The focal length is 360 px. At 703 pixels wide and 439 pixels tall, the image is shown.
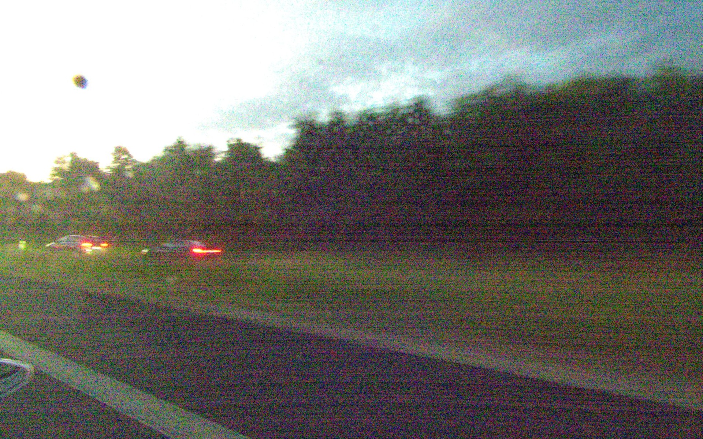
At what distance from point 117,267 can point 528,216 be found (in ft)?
68.8

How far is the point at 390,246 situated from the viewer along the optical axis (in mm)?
25110

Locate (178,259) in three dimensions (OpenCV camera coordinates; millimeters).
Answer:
(-6139, 1118, 12738)

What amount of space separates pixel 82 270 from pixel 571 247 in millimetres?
24427

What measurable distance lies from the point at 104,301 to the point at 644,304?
31.9ft

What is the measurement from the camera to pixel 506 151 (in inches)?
986

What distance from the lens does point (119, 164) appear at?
4172 centimetres

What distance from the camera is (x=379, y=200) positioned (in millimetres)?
26149

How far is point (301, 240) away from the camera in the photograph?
27453mm

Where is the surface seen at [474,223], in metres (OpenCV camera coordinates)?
(8.32, -0.16, 24.43)

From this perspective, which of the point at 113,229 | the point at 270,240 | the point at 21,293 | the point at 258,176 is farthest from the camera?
the point at 113,229

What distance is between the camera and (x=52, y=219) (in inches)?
1544

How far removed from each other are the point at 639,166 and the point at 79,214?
49.4 metres

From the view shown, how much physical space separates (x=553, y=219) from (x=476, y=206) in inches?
180

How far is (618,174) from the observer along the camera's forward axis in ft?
67.3

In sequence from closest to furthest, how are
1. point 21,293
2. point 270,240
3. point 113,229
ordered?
point 21,293
point 270,240
point 113,229

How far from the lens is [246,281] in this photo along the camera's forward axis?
9.71 m

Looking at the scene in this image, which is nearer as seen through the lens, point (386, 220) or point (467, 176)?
point (467, 176)

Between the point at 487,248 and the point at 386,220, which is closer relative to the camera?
the point at 487,248

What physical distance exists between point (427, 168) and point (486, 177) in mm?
7198

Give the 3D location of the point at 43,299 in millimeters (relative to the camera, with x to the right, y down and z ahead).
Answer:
(-6564, 1495, 7635)

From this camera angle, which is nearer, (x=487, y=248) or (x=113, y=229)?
(x=487, y=248)

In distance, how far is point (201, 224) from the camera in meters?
31.8
